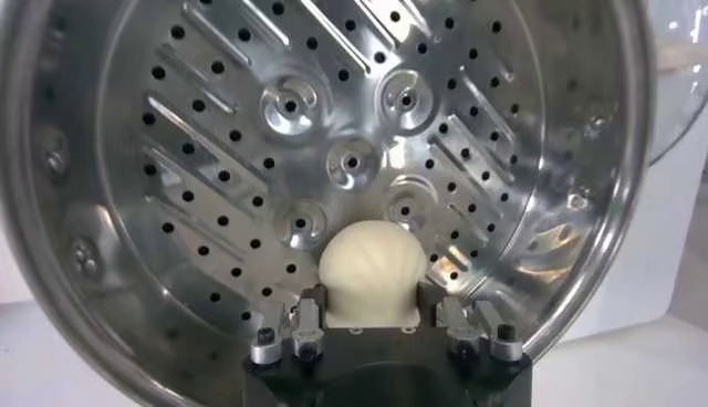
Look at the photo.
I want to know how far the surface at (256, 38) is from the surface at (124, 332). (in mm) A rough figure will do. Answer in a sentence.
The surface at (256, 38) and the surface at (124, 332) sit about 163 mm from each other.
What's the distance to the surface at (256, 38) from the camera position in mm? A rough figure will do. Answer in a sentence.
From the lens, the surface at (256, 38) is about 197 mm away.
How far away from the viewer does the surface at (216, 346) sit in mm? A rough figure will do. Answer in a sentence.
From where the picture was taken, the surface at (216, 346) is about 228 mm away.
How far away does the surface at (21, 343) sit from the point where this was shot in mm? A rough figure will do. Answer in a sentence.
The surface at (21, 343) sits 351 mm from the camera.
Pick the farther one: the surface at (388, 215) or the surface at (49, 29). Answer in a sentence.
Measured from the camera, the farther of the surface at (388, 215) and the surface at (49, 29) is the surface at (388, 215).
Could you work out the distance between the surface at (21, 343) and the surface at (49, 29) in mm? A rough figure will do. Answer in a sentence.
Taking depth into account, the surface at (21, 343) and the surface at (49, 29) are 359 mm apart.
does the surface at (124, 332) sit further than 230 mm away from the lens
Return a boolean.
false
